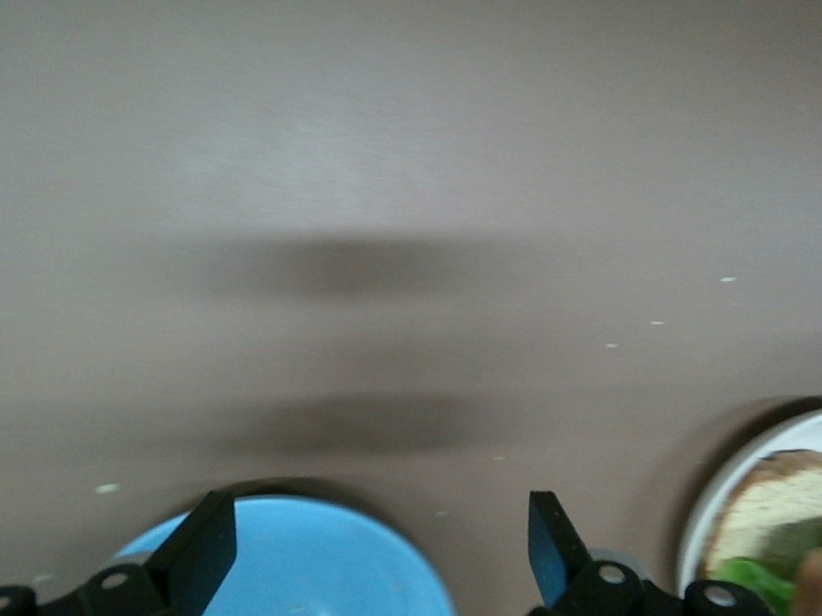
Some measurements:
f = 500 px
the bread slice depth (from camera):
28.9 cm
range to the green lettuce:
27.7 cm
